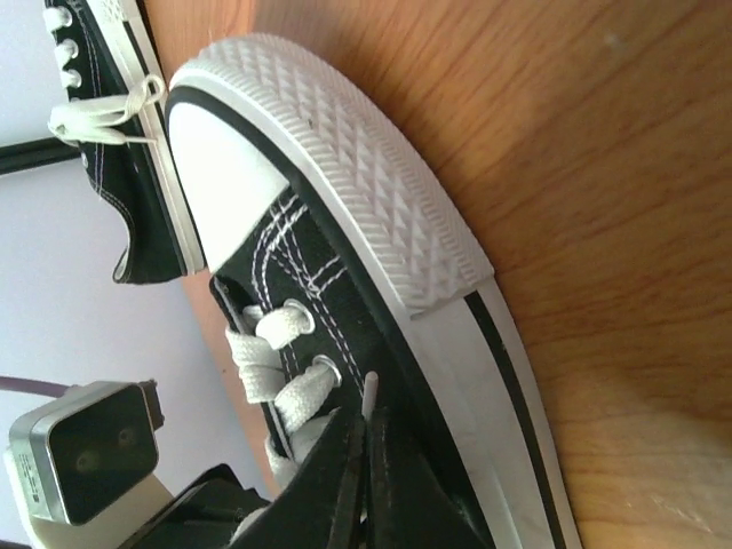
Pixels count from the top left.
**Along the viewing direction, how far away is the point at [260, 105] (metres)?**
0.088 metres.

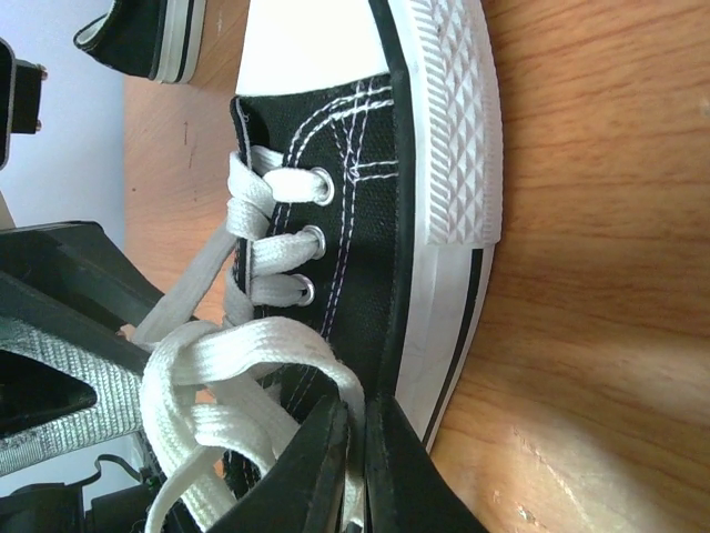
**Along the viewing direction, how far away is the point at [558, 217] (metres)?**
0.093 metres.

